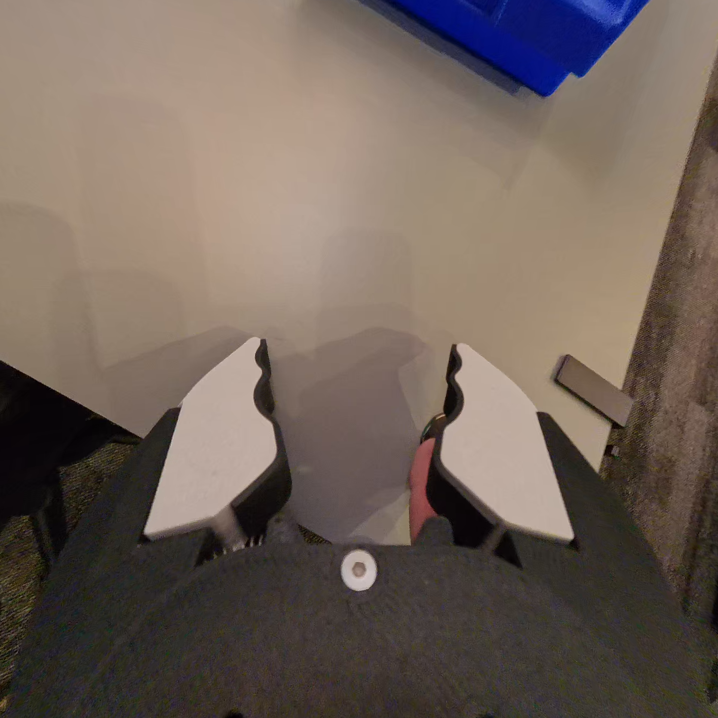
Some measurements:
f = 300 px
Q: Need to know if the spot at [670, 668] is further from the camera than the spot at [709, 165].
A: No.
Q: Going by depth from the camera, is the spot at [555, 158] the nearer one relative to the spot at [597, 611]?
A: No.
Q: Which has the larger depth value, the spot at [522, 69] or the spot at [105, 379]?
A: The spot at [522, 69].
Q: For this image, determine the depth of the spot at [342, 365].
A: 148mm.
